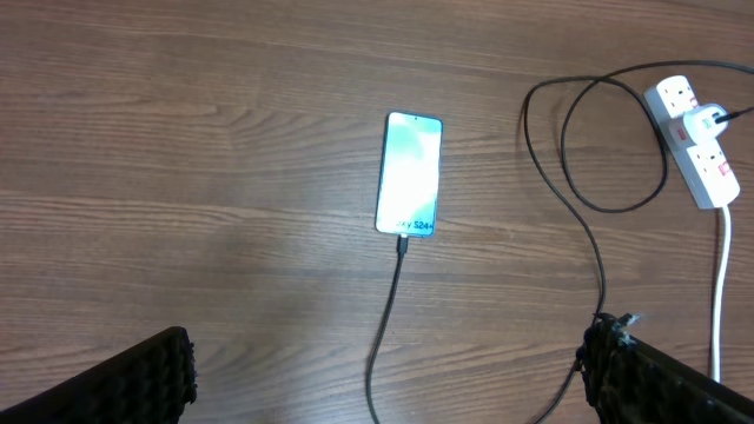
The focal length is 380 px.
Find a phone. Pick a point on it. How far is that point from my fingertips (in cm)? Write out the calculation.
Where the fingertips would meet: pixel (374, 348), depth ≈ 9.5 cm
Phone: pixel (409, 180), depth ≈ 49.1 cm
Ahead = object depth - fingertip depth = 49.1 - 9.5 = 39.6 cm
Right of the fingertips ≈ 4.1 cm
Down from the fingertips ≈ -7.5 cm
Distance = sqrt(ahead^2 + right^2 + down^2) = sqrt(39.6^2 + 4.1^2 + (-7.5)^2) = 40.5 cm
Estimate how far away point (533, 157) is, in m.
0.536
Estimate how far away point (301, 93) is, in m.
0.485
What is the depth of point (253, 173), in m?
0.464
